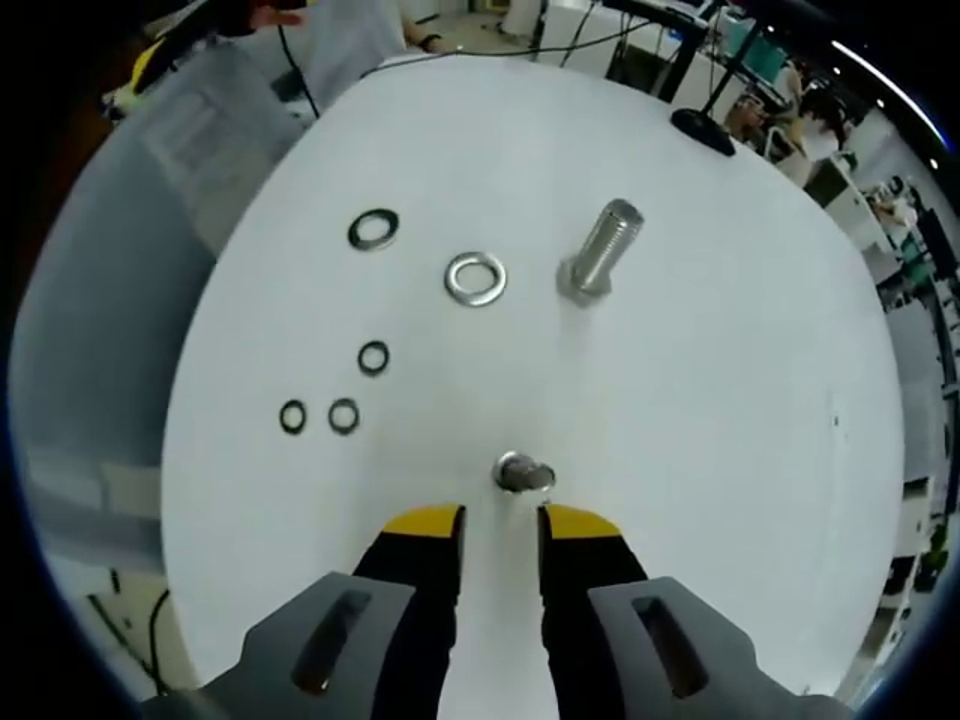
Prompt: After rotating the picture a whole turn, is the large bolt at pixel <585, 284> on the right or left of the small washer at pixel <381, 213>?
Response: right

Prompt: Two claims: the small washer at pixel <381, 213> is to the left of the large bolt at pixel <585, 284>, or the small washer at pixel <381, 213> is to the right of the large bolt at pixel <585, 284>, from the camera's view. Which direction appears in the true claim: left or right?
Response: left

